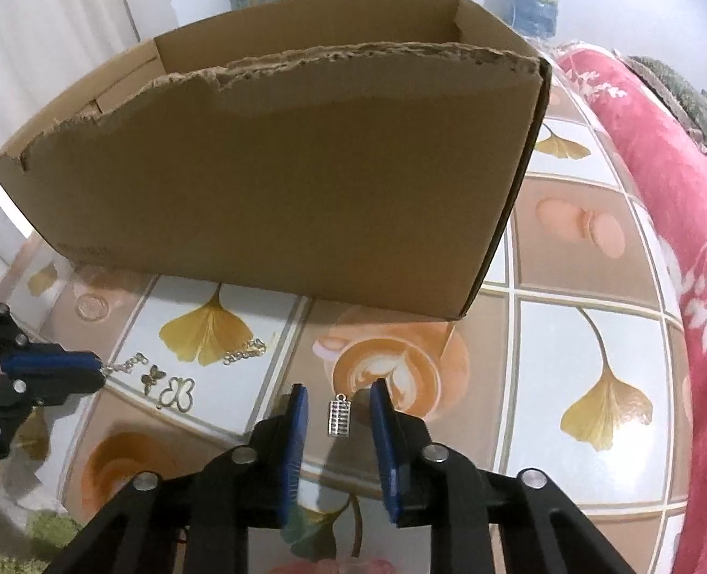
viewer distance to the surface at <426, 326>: 0.14 m
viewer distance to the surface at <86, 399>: 0.13 m
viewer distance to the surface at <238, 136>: 0.08 m
